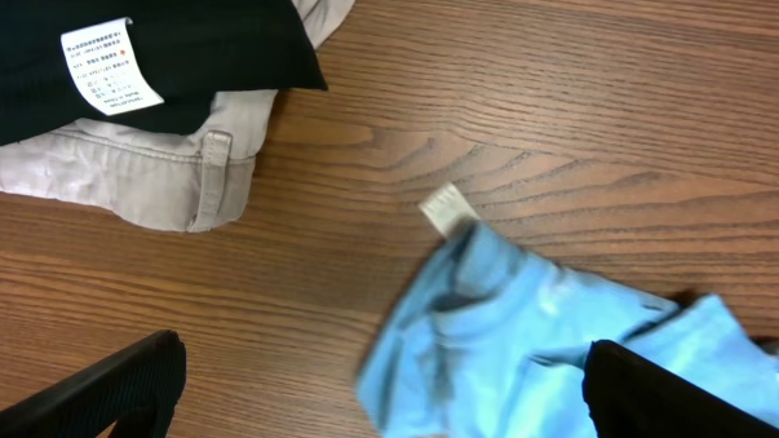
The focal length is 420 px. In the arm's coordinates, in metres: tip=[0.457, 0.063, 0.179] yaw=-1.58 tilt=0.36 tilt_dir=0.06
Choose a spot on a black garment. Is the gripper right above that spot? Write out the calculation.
Black garment: at (215, 31)
Going straight down, the gripper lands at: (393, 230)
Offset right in the picture: about -0.067 m
Offset up in the picture: about 0.092 m
Picture right, in the arm's axes = (cos(yaw), sin(yaw)) = (cos(-1.58), sin(-1.58)) = (-0.009, -1.000)
Picture up, in the arm's axes = (-sin(yaw), cos(yaw)) = (1.000, -0.009)
Move = offset right * picture right + offset up * picture up = -0.067 * (-0.009, -1.000) + 0.092 * (1.000, -0.009) = (0.093, 0.066) m
New position = tip + move = (0.457, 0.063) + (0.093, 0.066) = (0.550, 0.129) m
Distance to move = sqrt(0.093^2 + 0.066^2) = 0.114 m
Lined up (within 0.02 m)? 0.114 >= 0.02, so no
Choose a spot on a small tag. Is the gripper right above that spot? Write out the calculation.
Small tag: at (115, 89)
Going straight down, the gripper lands at: (393, 230)
Offset right in the picture: about -0.106 m
Offset up in the picture: about 0.071 m
Picture right, in the arm's axes = (cos(yaw), sin(yaw)) = (cos(-1.58), sin(-1.58)) = (-0.009, -1.000)
Picture up, in the arm's axes = (-sin(yaw), cos(yaw)) = (1.000, -0.009)
Move = offset right * picture right + offset up * picture up = -0.106 * (-0.009, -1.000) + 0.071 * (1.000, -0.009) = (0.072, 0.105) m
New position = tip + move = (0.457, 0.063) + (0.072, 0.105) = (0.529, 0.168) m
Distance to move = sqrt(0.072^2 + 0.105^2) = 0.127 m
Lined up (within 0.02 m)? 0.127 >= 0.02, so no
